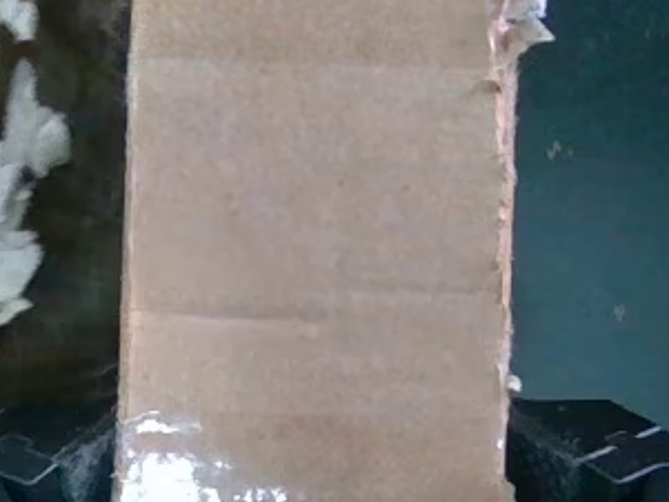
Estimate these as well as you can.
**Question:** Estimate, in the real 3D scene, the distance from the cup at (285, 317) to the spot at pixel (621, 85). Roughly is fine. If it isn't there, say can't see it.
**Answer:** can't see it

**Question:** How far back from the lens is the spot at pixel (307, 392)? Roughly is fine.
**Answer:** 13 cm

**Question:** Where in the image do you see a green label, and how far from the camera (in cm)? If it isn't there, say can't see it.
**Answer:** can't see it

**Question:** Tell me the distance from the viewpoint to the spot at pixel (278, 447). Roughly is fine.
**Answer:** 13 cm

